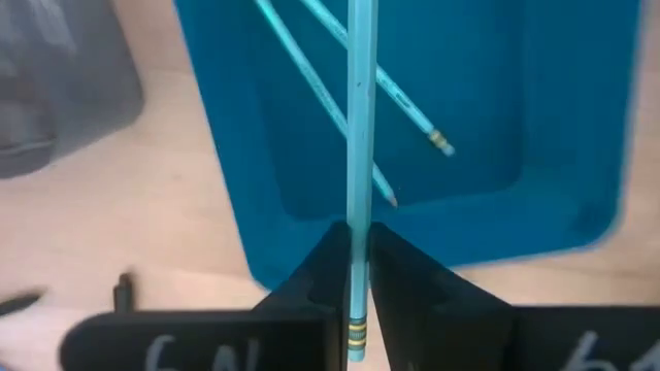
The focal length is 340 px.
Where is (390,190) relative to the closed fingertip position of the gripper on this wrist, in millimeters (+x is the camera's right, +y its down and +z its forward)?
(31, -14, 113)

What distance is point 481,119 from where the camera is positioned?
0.679 feet

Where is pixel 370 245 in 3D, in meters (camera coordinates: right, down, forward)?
(0.012, 0.018, 0.098)

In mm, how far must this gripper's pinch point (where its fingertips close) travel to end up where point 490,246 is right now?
105

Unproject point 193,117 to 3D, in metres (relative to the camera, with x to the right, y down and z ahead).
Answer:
(-0.085, -0.041, 0.210)

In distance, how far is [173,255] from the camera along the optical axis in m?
0.242

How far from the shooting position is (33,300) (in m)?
0.252

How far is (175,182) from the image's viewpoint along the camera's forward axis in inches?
8.84

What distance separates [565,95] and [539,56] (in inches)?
1.18

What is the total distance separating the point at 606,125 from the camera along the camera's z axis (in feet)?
0.501

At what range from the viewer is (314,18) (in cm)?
19.0

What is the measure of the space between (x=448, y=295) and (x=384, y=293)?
2.6 cm

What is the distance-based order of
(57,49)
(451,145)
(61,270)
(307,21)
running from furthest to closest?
(61,270), (451,145), (307,21), (57,49)

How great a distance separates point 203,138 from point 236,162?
0.063 metres

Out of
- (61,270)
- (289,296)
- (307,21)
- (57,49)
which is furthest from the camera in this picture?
(61,270)

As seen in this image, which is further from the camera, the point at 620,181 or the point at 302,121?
the point at 302,121

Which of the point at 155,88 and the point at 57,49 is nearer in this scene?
the point at 57,49

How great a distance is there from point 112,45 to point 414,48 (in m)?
0.168

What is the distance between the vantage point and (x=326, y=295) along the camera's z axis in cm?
6.1

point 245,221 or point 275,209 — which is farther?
point 275,209

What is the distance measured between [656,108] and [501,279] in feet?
0.473

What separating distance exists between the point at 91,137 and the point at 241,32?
0.097 metres

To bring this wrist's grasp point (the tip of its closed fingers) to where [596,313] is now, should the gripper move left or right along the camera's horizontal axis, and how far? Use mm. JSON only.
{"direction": "right", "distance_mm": 18}

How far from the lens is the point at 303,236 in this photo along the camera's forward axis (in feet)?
0.732

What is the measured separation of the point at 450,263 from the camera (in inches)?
6.78

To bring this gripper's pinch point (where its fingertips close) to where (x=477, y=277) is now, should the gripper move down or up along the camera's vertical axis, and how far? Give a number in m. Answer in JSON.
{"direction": "down", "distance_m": 0.051}

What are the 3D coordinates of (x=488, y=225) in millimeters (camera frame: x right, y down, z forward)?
(94, 25, 196)
